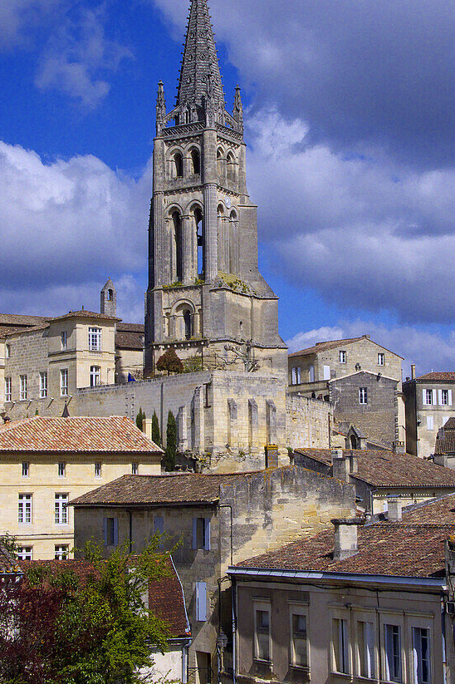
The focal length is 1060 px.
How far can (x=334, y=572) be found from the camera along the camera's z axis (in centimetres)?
2603

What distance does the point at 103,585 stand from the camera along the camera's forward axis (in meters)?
22.6

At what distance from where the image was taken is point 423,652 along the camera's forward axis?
2352 centimetres

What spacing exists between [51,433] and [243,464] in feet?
54.1

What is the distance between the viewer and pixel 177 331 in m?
77.8

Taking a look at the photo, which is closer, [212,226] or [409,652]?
[409,652]

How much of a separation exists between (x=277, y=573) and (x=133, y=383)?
38122 millimetres

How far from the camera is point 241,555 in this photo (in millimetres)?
31548

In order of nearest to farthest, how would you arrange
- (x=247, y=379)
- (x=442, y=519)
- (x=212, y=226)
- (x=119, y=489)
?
(x=442, y=519) < (x=119, y=489) < (x=247, y=379) < (x=212, y=226)

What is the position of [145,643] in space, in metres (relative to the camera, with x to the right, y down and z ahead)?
(-1.72, 6.35, 22.49)

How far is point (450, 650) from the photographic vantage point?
2256cm

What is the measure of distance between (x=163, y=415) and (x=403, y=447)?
586 inches

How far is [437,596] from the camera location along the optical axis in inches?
907

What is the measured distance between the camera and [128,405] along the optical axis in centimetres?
6492

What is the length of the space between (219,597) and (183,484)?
16.6 feet

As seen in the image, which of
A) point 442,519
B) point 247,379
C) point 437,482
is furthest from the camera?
point 247,379

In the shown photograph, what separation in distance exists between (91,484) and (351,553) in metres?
21.2

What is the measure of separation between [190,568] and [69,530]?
1419 centimetres

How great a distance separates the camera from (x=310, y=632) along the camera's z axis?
27.1 m

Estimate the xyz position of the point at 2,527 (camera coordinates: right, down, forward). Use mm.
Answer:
(-9330, 7664, 44184)

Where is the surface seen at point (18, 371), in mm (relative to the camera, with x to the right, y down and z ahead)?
(-13934, 1994, 70978)

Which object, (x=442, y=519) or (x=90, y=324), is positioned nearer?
(x=442, y=519)

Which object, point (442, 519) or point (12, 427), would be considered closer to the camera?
point (442, 519)
